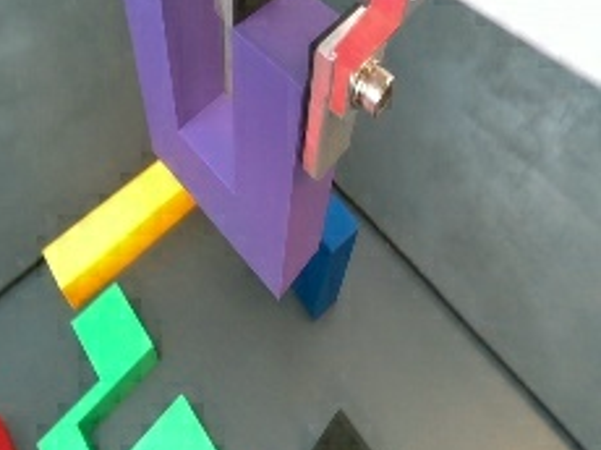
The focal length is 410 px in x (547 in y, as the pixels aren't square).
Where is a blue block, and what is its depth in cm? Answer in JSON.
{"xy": [320, 286], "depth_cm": 35.2}
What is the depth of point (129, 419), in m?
0.350
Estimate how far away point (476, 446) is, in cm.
34.8
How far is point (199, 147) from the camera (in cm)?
20.6
